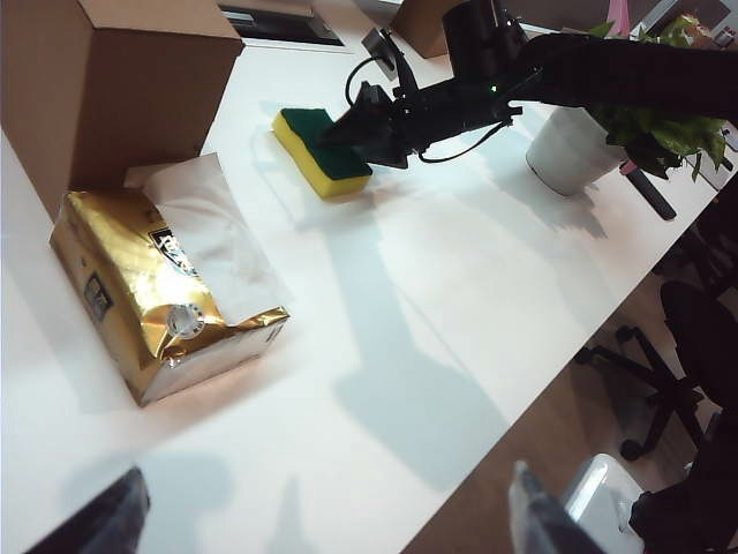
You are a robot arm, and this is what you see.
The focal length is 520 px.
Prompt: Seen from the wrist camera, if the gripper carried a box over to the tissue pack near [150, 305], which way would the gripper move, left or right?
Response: left

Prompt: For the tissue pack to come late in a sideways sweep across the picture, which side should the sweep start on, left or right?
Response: right

